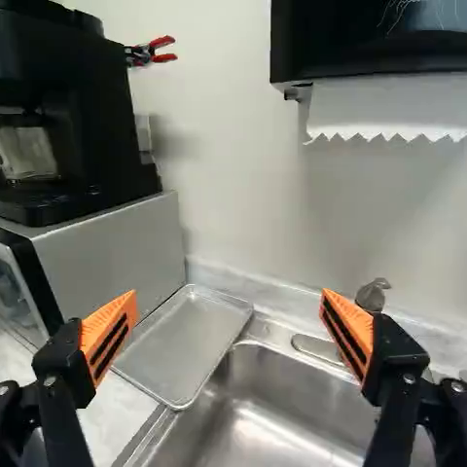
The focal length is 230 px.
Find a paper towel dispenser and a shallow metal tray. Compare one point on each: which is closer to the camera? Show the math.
Paper towel dispenser: at (393, 43), depth ≈ 21.8 cm
Shallow metal tray: at (190, 341), depth ≈ 57.1 cm
Comparison: 21.8 < 57.1
Answer: paper towel dispenser
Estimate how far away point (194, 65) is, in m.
0.525
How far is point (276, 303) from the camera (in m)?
0.648
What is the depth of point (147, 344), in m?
0.557
